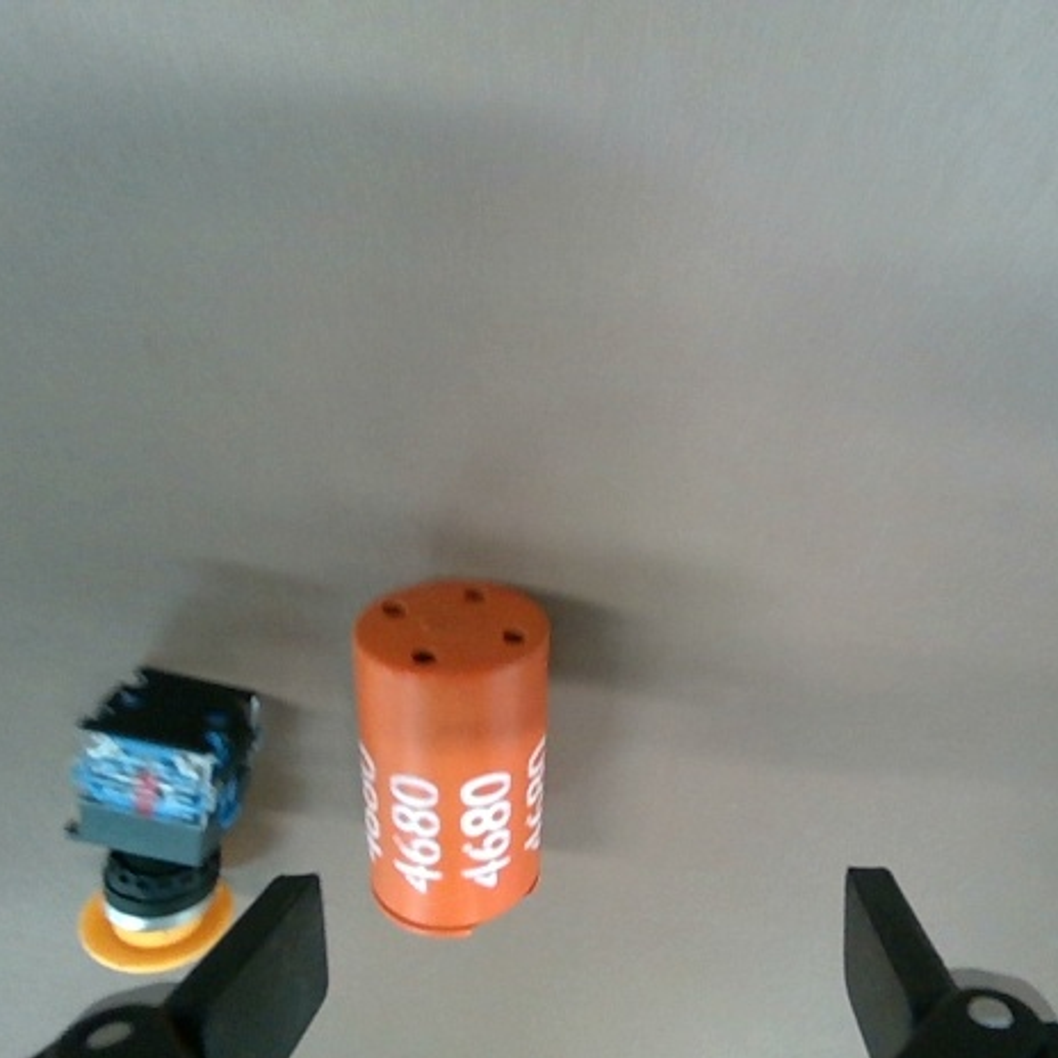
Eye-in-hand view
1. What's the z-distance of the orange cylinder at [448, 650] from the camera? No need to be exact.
20 cm
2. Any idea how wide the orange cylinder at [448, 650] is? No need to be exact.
4 cm
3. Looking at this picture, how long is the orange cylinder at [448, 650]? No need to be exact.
9 cm
